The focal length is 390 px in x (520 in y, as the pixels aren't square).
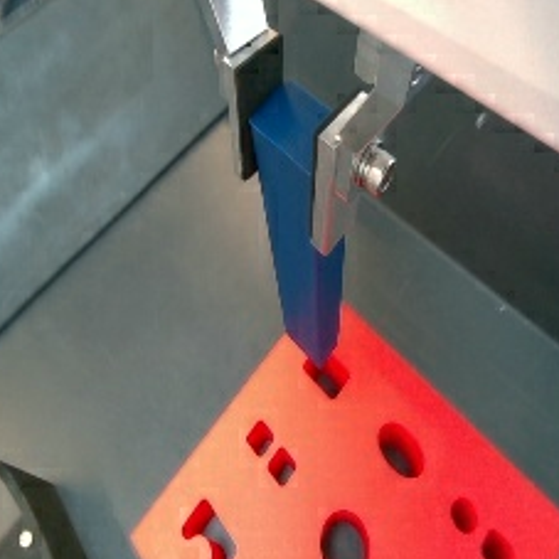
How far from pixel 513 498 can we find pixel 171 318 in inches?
13.26

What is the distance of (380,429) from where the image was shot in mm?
313

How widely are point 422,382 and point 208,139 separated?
374 mm

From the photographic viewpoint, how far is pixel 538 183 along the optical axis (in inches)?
12.08

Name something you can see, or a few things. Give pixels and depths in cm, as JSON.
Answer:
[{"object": "red block", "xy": [432, 510], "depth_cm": 28.3}]

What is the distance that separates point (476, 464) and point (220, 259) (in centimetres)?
29.8

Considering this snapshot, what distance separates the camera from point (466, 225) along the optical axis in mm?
384

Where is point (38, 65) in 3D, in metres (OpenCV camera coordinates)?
(-0.295, -0.196, 0.455)

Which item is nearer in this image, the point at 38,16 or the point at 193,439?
the point at 193,439

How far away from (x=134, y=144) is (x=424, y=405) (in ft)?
1.38

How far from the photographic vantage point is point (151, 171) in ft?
1.68

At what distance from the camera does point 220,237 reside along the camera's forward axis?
1.529ft

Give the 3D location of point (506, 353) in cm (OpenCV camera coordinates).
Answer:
(22.0, 5.4, 37.5)

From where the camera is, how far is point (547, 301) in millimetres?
357

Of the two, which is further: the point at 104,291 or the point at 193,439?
the point at 104,291

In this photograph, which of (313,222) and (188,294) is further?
(188,294)

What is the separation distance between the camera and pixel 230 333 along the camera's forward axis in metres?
0.41

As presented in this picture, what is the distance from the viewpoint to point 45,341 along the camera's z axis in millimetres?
433
